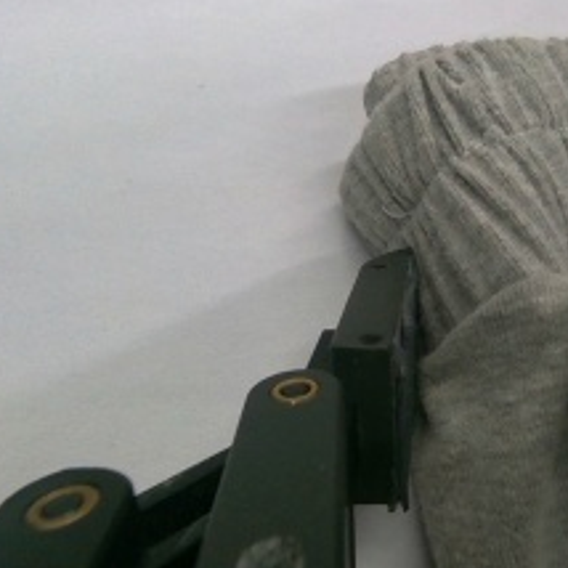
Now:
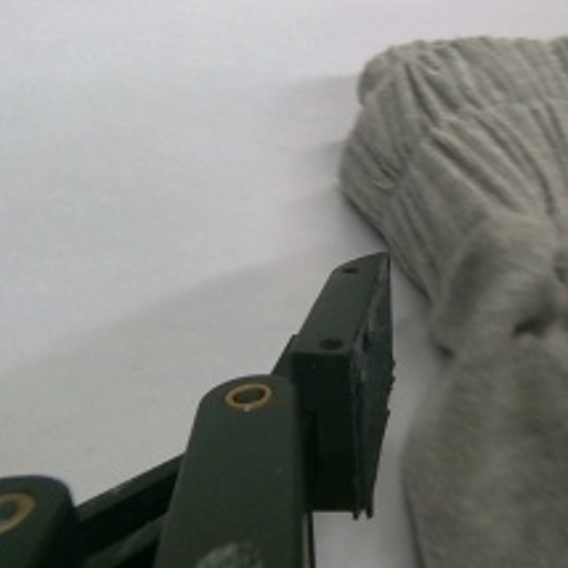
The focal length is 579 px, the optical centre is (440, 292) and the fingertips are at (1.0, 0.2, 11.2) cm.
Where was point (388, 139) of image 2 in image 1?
[399, 163]
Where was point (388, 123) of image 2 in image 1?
[400, 144]
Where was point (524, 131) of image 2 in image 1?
[555, 166]
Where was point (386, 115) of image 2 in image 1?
[397, 134]
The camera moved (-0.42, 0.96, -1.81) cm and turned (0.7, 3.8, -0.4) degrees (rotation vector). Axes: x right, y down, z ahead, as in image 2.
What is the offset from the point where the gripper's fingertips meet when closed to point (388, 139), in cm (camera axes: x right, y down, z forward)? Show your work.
Match in image 1: (399, 163)
Lens distortion: small
With the camera's turn undone = (399, 163) rotated by (-0.7, -3.8, 0.4) degrees = (361, 169)
Shift in y = 169 − 139 = 30 px
Pixels from centre = 169 − 292 = -123 px
Depth = (focal length × move down − pixels from centre × move ahead) ÷ shift = (579 × 0.96 − (-123) × (-1.81)) ÷ 30 = (555.84 − 222.63) ÷ 30 = 333.21 ÷ 30 = 11.1 cm
Right of the camera = (x − centre x) × depth ÷ focal length = (388 − 440) × 11.1 ÷ 579 = -1.0 cm
Down from the camera = (y − centre y) × depth ÷ focal length = (139 − 292) × 11.1 ÷ 579 = -2.9 cm
Offset = (right, down, depth) − fingertips = (-1.0, -2.9, 11.1) − (1.0, 0.2, 11.2) = (-2.0, -3.1, -0.1) cm
Between the fingers? no
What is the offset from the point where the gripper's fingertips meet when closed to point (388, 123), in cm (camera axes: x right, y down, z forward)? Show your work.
Match in image 1: (400, 144)
Lens distortion: small
With the camera's turn undone = (400, 144) rotated by (-0.7, -3.8, 0.4) degrees = (362, 150)
Shift in y = 150 − 123 = 27 px
Pixels from centre = 150 − 292 = -142 px
Depth = (focal length × move down − pixels from centre × move ahead) ÷ shift = (579 × 0.96 − (-142) × (-1.81)) ÷ 27 = (555.84 − 257.02) ÷ 27 = 298.82 ÷ 27 = 11.1 cm
Right of the camera = (x − centre x) × depth ÷ focal length = (388 − 440) × 11.1 ÷ 579 = -1.0 cm
Down from the camera = (y − centre y) × depth ÷ focal length = (123 − 292) × 11.1 ÷ 579 = -3.2 cm
Offset = (right, down, depth) − fingertips = (-1.0, -3.2, 11.1) − (1.0, 0.2, 11.2) = (-2.0, -3.4, -0.1) cm
Between the fingers? no
